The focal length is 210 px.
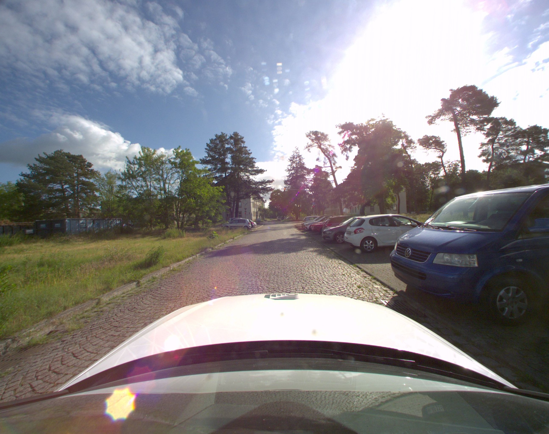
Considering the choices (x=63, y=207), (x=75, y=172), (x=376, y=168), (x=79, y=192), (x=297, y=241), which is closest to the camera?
(x=297, y=241)

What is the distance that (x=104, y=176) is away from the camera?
159 ft

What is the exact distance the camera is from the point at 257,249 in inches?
382

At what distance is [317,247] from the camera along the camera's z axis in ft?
33.4

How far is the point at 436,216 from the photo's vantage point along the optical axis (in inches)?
175

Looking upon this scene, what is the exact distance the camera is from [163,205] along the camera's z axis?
2310cm

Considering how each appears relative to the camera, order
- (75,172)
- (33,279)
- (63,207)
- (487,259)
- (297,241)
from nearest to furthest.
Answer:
(487,259) < (33,279) < (297,241) < (63,207) < (75,172)

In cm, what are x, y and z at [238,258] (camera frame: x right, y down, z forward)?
(-152, 160, 782)

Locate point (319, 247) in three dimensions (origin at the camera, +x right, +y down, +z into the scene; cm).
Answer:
(209, 156, 1036)

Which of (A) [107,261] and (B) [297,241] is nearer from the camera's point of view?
(A) [107,261]

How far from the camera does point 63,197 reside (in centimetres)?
4395

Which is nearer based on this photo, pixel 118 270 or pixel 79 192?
pixel 118 270

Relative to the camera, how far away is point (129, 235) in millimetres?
18883

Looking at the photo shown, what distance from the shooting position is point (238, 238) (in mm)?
16495

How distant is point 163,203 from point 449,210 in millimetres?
24792

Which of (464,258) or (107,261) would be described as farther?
(107,261)

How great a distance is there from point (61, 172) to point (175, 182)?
40.4 meters

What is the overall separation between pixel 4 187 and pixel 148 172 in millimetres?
57451

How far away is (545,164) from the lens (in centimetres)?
3977

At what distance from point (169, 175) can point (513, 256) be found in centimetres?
2617

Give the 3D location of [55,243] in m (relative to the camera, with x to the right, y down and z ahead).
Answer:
(-15.60, 1.92, 14.35)

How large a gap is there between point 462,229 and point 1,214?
263ft

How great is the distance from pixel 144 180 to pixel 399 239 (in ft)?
90.2
